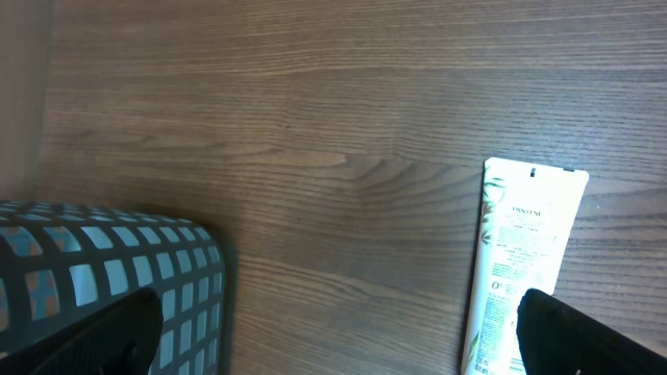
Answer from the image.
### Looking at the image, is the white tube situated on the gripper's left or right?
right

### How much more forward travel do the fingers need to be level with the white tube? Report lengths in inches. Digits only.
6.9

